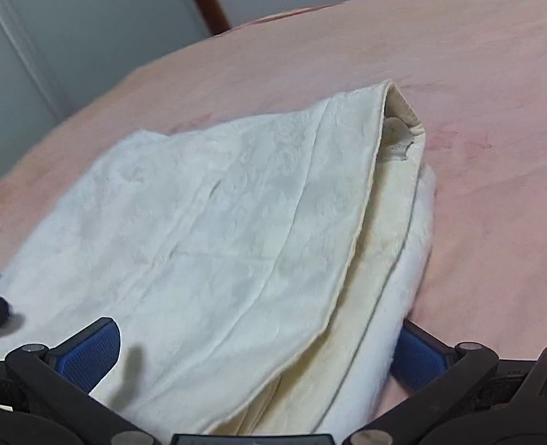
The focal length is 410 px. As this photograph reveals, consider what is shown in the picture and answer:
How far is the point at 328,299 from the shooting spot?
0.14 m

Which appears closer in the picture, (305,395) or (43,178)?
(305,395)

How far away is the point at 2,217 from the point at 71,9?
3.280 feet

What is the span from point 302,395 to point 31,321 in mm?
194

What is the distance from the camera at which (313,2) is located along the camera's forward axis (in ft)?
4.66

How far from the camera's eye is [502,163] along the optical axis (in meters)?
0.19

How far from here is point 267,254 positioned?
16.8cm

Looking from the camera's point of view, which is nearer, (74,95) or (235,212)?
(235,212)

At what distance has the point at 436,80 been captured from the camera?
280 mm

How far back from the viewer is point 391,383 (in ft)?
0.42

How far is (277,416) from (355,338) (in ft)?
0.12

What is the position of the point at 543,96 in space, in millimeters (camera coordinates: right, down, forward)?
(177, -82, 212)

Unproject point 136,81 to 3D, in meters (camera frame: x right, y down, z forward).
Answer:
(-0.269, -0.280, 0.737)

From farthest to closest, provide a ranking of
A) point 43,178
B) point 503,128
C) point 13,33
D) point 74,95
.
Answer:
point 74,95 → point 13,33 → point 43,178 → point 503,128

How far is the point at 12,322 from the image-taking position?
0.23 meters

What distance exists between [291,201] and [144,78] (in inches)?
26.39

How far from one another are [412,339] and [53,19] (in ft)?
4.50

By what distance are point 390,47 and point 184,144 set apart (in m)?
0.25

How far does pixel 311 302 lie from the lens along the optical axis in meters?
0.14

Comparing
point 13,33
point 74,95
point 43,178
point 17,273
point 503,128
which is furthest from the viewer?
point 74,95

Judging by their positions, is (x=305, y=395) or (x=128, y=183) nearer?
(x=305, y=395)

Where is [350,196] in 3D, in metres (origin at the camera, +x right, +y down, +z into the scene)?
(0.030, -0.010, 0.155)

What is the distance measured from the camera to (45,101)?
3.425 feet
